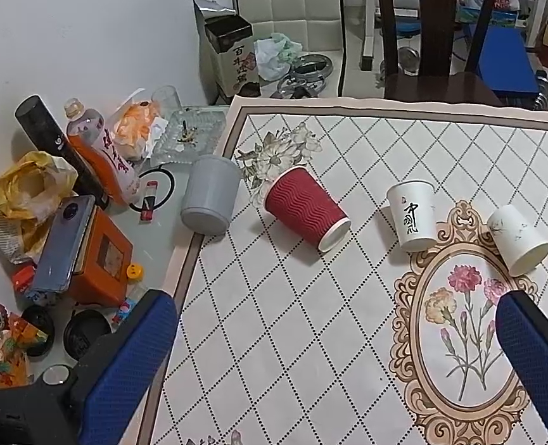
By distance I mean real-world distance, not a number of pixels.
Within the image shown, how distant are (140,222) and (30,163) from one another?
0.226m

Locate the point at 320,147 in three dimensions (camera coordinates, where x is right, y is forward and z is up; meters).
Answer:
(0.082, 0.686, 0.135)

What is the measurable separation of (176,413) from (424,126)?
638 mm

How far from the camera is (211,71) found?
1227mm

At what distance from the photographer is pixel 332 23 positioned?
1.280 metres

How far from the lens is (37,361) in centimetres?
54.5

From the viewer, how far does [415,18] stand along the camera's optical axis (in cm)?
200.4

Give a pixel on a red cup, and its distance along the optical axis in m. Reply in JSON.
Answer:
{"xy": [307, 210], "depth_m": 0.537}

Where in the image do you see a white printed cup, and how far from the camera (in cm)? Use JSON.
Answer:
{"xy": [412, 216], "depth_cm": 51.2}

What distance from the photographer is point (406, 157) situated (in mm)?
639

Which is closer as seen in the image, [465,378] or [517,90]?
[465,378]

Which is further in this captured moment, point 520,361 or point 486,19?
point 486,19

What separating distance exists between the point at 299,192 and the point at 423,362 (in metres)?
0.287

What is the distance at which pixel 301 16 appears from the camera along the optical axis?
1.290 metres

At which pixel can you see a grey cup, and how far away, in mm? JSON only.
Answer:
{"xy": [209, 194], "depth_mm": 576}

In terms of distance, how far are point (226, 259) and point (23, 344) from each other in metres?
0.377

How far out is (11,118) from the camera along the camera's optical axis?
1.746 ft

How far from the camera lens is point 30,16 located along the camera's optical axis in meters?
0.511

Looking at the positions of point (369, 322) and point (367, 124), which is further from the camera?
point (367, 124)

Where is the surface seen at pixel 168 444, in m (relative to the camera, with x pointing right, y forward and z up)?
(-0.153, 0.455, -0.302)
